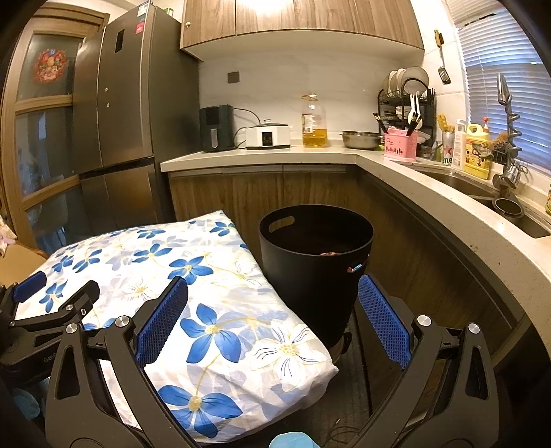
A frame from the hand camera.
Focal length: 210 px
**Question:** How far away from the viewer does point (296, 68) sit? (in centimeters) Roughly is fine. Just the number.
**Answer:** 119

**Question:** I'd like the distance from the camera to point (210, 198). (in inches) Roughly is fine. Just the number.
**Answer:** 41

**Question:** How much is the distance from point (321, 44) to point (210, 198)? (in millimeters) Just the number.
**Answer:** 1250

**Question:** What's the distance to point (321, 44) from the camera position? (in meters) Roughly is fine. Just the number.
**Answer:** 1.02

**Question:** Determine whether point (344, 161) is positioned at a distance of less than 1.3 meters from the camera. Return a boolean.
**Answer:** true

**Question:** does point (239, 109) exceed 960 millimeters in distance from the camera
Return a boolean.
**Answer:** true

